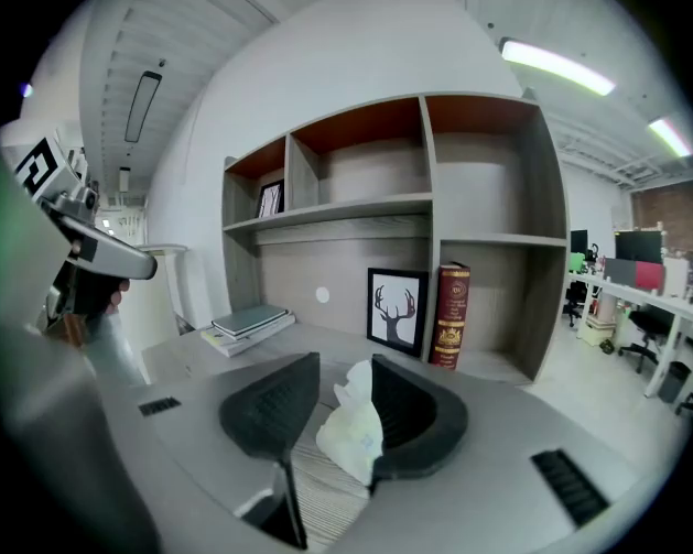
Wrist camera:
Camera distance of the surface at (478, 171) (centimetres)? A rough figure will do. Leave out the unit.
28

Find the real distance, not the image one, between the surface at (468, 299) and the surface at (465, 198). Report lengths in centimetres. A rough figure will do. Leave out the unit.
24

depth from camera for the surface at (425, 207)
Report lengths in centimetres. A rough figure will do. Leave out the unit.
29

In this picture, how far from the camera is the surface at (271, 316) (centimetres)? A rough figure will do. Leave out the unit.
52

